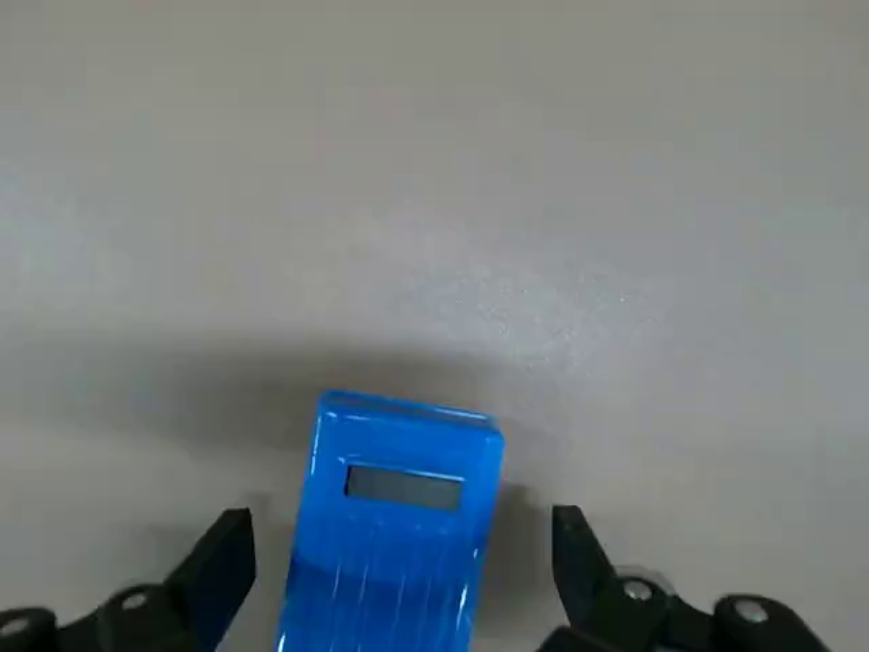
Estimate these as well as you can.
Q1. Looking at this frame, how far are the fingertips from the blue eraser at 394,511? A rough figure will do.
A1. 0.02 metres from the fingertips.

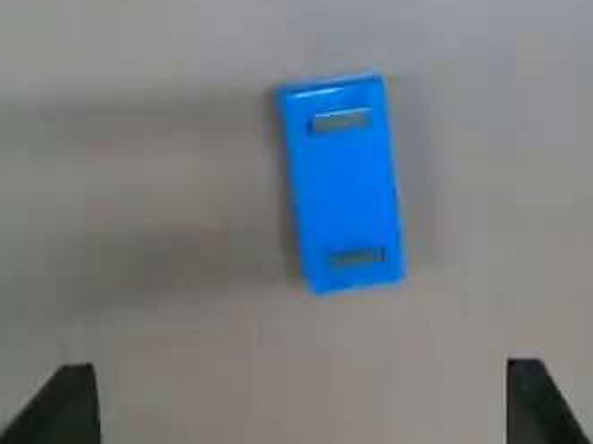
Q2. Looking at this frame, how far are the fingertips from the blue eraser? A rough figure will do.
A2. 0.21 metres from the fingertips.

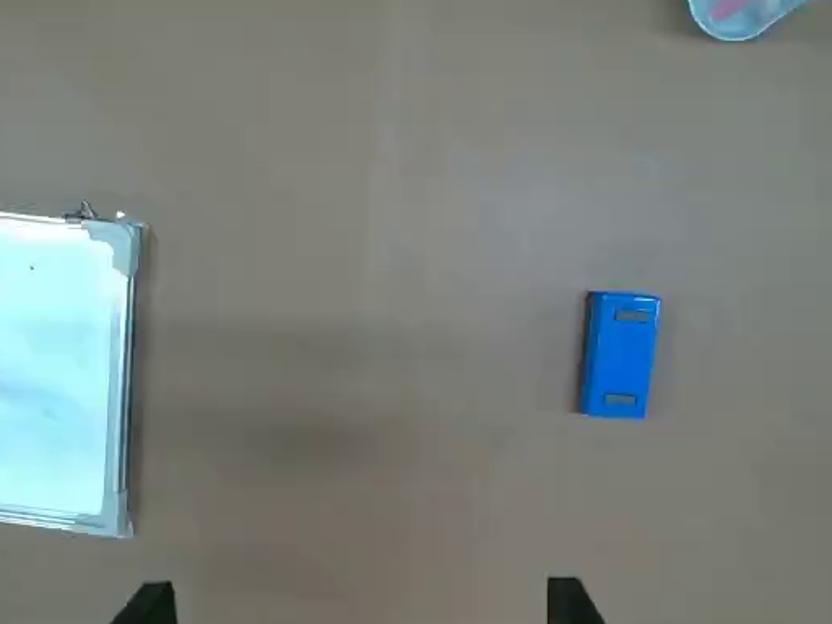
Q3. Looking at this frame, how far are the fingertips from the eraser? A rough figure will do.
A3. 0.43 metres from the fingertips.

